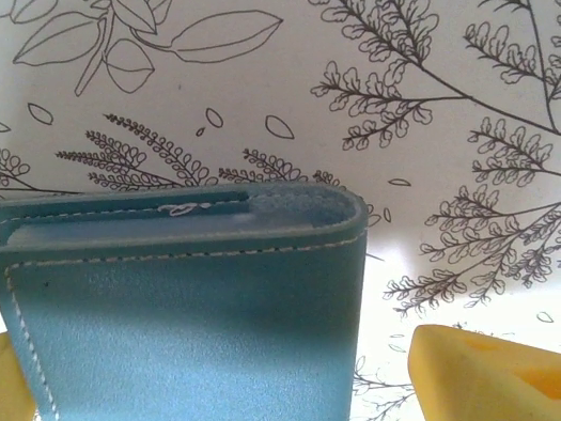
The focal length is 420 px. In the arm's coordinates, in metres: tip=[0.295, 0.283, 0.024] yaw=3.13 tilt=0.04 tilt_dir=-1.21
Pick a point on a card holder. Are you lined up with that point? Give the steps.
Card holder: at (182, 315)
Where the gripper would land: (227, 346)
Gap right in the image ≈ -0.008 m
Gap up in the image ≈ 0.018 m
Image right, in the arm's axes = (cos(yaw), sin(yaw)) = (cos(3.13), sin(3.13)) = (-1.000, 0.012)
Image up, in the arm's axes = (-sin(yaw), cos(yaw)) = (-0.012, -1.000)
Move = gap right × image right + gap up × image up = -0.008 × (-1.000, 0.012) + 0.018 × (-0.012, -1.000) = (0.008, -0.018) m
New position = tip + move = (0.295, 0.283) + (0.008, -0.018) = (0.303, 0.265) m
Length of the move = √(0.008² + (-0.018)²) = 0.01970 m
Lined up (within 0.02 m)? 0.01970 < 0.02, so yes
